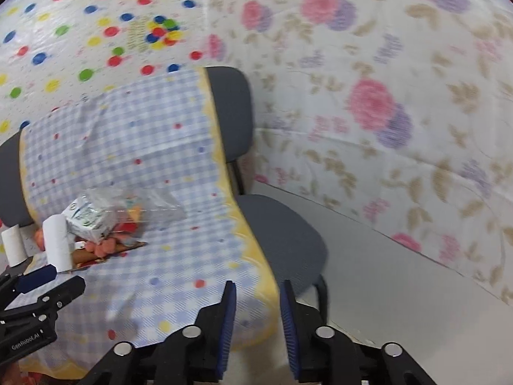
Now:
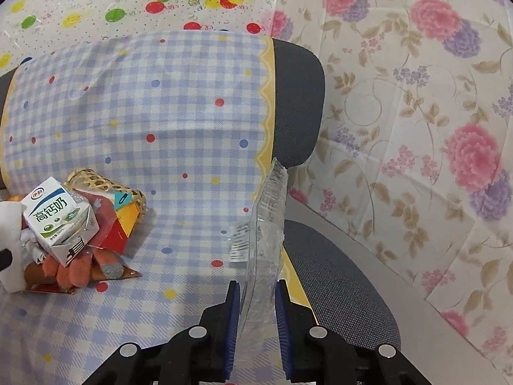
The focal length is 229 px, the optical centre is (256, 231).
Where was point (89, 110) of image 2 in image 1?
[91, 152]
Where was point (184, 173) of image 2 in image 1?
[166, 180]
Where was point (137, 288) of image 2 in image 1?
[146, 250]
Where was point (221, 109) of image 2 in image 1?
[180, 130]
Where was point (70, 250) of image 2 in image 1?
[102, 234]
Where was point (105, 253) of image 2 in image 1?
[124, 234]
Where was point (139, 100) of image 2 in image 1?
[124, 138]
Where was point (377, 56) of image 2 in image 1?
[285, 54]
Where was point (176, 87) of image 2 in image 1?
[147, 123]
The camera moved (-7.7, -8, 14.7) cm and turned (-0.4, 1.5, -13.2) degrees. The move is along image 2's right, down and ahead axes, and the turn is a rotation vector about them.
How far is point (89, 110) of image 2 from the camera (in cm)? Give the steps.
In image 1: (91, 152)
Lens distortion: too large to triangulate
Depth by eye ~ 26.6 cm
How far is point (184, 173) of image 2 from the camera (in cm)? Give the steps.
In image 1: (166, 180)
Lens distortion: too large to triangulate
Depth by eye ~ 37.4 cm
